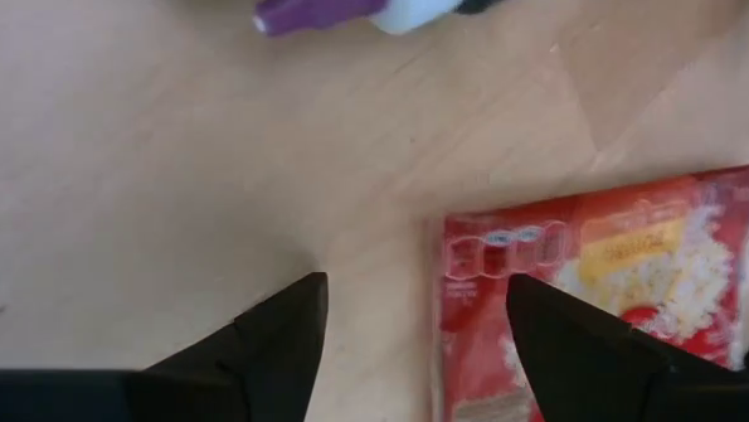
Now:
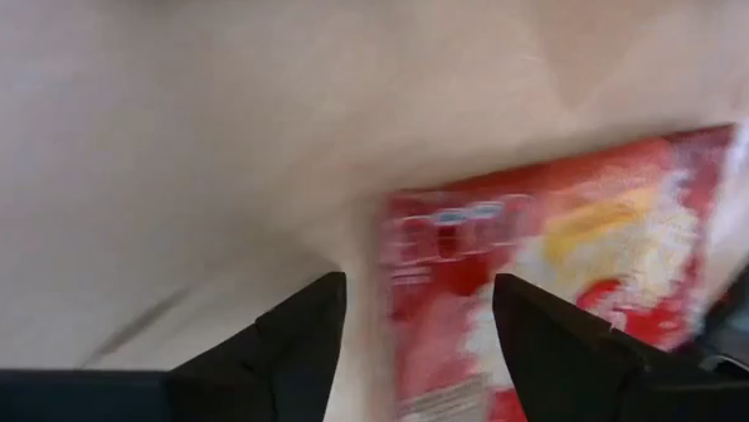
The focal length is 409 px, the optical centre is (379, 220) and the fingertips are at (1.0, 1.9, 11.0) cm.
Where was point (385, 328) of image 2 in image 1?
[438, 338]
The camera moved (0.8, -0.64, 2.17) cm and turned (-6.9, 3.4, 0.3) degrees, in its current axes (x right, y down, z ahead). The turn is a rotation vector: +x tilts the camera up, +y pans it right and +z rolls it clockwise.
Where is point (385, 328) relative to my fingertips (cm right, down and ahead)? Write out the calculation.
Match in image 1: (438, 338)
Lens distortion: small
Without the rotation = (438, 338) rotated by (6.9, -3.4, -0.3) degrees = (413, 285)
Parallax in y = 285 - 328 = -43 px
Pixels from centre = 285 - 220 = 65 px
Depth = (focal length · move down - pixels from centre · move ahead) / parallax = (409 · (-0.64) - 65 · 2.17) / (-43) = (-261.76 - 141.05) / (-43) = -402.81 / (-43) = 9.4 cm
Right of the camera = (x - centre x) · depth / focal length = (385 - 379) · 9.4 / 409 = 0.1 cm
Down from the camera = (y - centre y) · depth / focal length = (328 - 220) · 9.4 / 409 = 2.5 cm
Offset = (right, down, depth) - fingertips = (0.1, 2.5, 9.4) - (1.0, 1.9, 11.0) = (-0.9, 0.6, -1.6) cm
Would the fingertips close on that exact spot? yes
